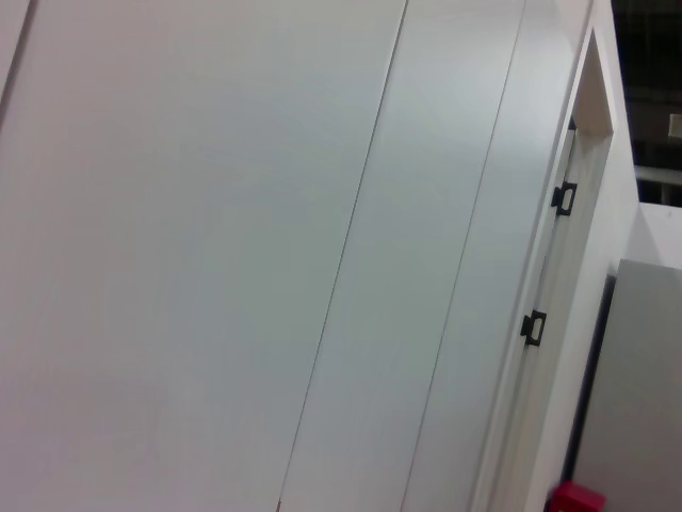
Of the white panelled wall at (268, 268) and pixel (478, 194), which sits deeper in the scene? Pixel (478, 194) is more distant.
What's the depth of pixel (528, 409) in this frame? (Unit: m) 2.32 m.
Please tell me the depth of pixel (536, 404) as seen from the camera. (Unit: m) The camera is 2.31 m from pixel (536, 404).
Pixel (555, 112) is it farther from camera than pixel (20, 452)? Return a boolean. true
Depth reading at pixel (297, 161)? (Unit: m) Approximately 0.56 m.
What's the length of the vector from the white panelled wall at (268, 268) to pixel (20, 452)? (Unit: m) 0.24 m
